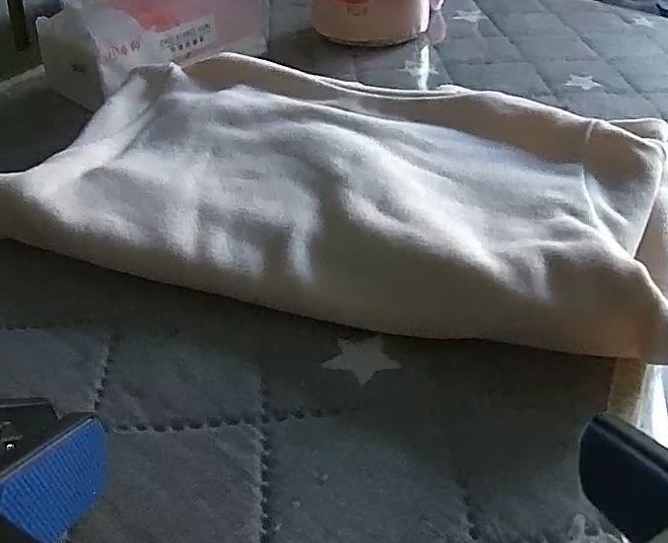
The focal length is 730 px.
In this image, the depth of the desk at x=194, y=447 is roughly 21.3 cm.
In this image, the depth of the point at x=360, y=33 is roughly 47.1 cm.
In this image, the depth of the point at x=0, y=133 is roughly 40.8 cm.
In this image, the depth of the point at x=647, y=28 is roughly 51.0 cm.
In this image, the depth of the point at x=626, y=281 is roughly 21.3 cm.
